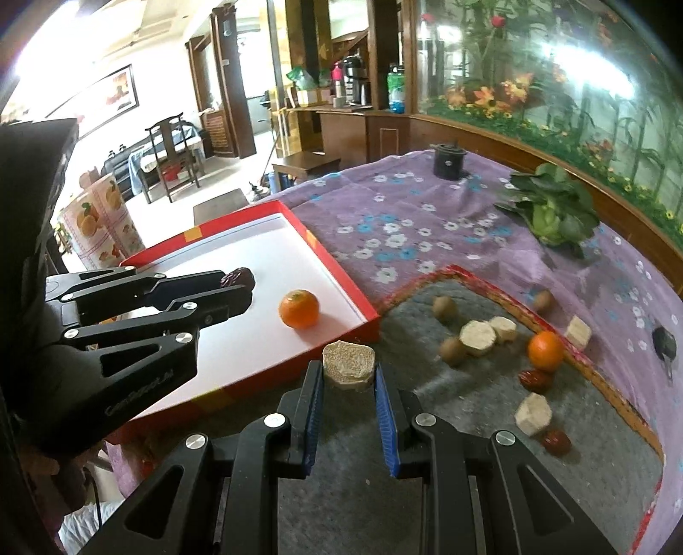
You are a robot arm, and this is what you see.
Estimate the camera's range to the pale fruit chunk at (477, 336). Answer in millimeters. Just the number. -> 195
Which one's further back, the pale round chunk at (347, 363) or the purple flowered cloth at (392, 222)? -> purple flowered cloth
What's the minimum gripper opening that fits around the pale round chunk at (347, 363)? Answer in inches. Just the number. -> 0.9
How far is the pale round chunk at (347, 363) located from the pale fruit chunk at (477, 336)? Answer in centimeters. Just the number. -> 13.2
